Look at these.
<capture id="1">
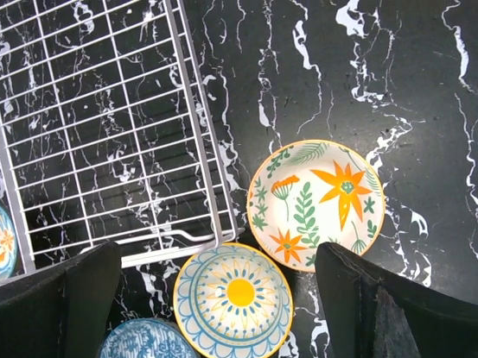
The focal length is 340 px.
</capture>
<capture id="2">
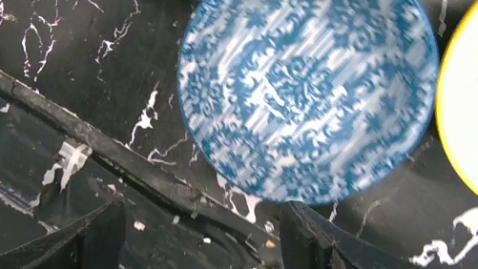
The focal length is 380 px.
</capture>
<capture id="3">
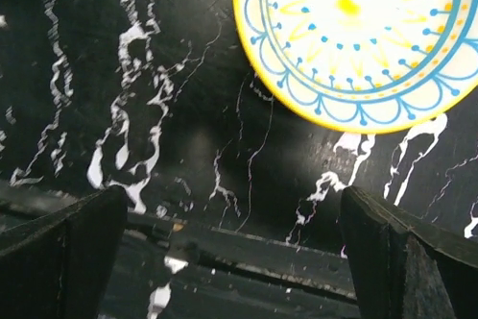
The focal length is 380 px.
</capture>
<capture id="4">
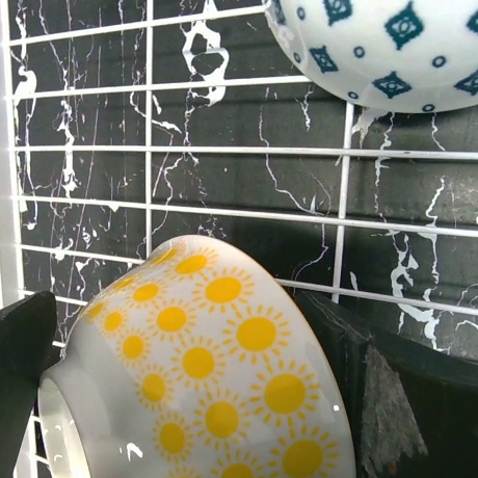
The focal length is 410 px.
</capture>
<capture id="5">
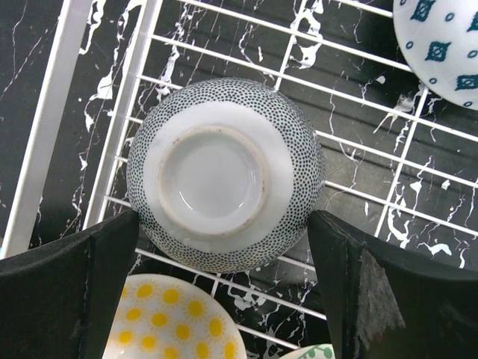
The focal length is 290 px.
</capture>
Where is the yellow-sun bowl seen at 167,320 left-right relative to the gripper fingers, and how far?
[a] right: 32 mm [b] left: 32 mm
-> b
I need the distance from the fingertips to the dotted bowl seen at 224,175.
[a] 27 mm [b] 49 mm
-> a
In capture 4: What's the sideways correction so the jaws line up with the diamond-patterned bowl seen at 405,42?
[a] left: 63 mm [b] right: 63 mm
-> b
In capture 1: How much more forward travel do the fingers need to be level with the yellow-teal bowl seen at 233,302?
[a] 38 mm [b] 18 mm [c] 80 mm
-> c
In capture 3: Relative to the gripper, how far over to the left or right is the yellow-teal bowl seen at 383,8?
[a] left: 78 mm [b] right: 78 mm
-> b
